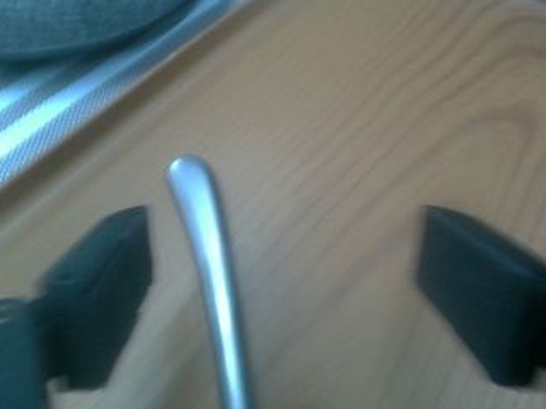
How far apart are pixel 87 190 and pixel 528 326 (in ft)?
0.49

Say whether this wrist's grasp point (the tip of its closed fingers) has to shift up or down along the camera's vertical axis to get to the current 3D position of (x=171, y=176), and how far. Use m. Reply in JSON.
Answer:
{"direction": "up", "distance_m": 0.019}

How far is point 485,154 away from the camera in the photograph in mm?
179

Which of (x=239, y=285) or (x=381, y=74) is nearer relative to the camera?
(x=239, y=285)

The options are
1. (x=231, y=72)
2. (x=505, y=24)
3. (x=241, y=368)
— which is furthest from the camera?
(x=505, y=24)

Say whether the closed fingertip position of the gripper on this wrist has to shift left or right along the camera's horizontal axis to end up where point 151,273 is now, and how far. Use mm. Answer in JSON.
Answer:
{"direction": "left", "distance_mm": 34}

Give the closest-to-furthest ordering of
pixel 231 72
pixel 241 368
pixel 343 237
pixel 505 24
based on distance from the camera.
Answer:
pixel 241 368, pixel 343 237, pixel 231 72, pixel 505 24

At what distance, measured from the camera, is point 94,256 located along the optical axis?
0.07 metres

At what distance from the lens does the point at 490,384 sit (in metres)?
0.13

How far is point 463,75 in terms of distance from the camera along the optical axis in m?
0.20

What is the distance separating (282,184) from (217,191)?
0.03 meters

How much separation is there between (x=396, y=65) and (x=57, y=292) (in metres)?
0.20

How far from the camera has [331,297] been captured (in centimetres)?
14.0

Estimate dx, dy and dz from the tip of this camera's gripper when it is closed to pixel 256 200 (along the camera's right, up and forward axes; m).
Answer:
(-0.009, 0.008, 0.042)

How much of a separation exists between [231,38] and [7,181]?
12.8 centimetres

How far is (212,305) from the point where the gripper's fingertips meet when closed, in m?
0.04

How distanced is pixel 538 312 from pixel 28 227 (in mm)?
160

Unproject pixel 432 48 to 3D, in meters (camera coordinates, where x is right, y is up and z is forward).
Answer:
(0.088, 0.087, 0.211)

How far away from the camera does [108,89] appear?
0.18 m

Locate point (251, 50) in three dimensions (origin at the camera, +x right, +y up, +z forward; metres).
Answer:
(-0.012, 0.082, 0.196)

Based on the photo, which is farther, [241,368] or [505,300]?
[241,368]

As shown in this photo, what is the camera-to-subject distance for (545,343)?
2.63 inches

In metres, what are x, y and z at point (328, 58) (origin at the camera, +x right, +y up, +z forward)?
(0.029, 0.078, 0.199)

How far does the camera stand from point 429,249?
9.2cm

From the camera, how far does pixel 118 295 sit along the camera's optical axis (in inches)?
2.95

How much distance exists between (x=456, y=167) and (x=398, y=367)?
9.3cm

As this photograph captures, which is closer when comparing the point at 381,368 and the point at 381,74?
the point at 381,368
